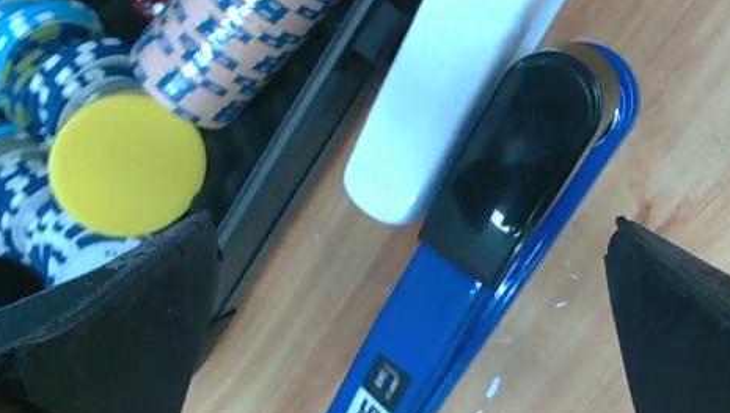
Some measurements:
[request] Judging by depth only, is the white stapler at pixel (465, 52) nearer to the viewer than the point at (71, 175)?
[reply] Yep
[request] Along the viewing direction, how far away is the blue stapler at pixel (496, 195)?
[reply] Approx. 17.1 cm
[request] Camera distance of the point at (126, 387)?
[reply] Approx. 10.6 cm
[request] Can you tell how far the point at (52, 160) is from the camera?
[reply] Approx. 22.4 cm
